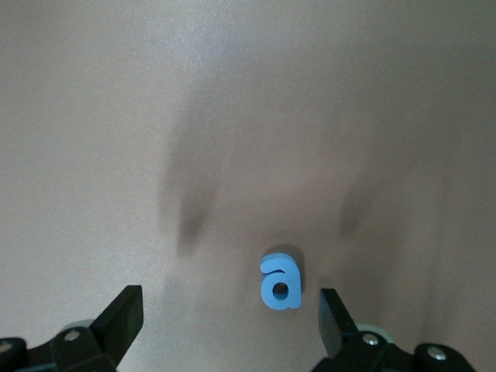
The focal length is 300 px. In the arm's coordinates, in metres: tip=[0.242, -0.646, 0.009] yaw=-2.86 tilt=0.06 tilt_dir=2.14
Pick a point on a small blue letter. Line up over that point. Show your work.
Small blue letter: at (280, 269)
Going straight down, the gripper lands at: (232, 287)
Error right in the image ≈ 0.028 m
Error up in the image ≈ 0.015 m
Image right, in the arm's axes = (cos(yaw), sin(yaw)) = (cos(-2.86), sin(-2.86)) = (-0.961, -0.278)
Image up, in the arm's axes = (-sin(yaw), cos(yaw)) = (0.278, -0.961)
Move = error right × image right + error up × image up = 0.028 × (-0.961, -0.278) + 0.015 × (0.278, -0.961) = (-0.023, -0.022) m
Target = tip + move = (0.242, -0.646) + (-0.023, -0.022) = (0.219, -0.668) m
Length of the move = √((-0.023)² + (-0.022)²) = 0.032 m
Lined up before the move (within 0.02 m)? 0.032 ≥ 0.02, so no
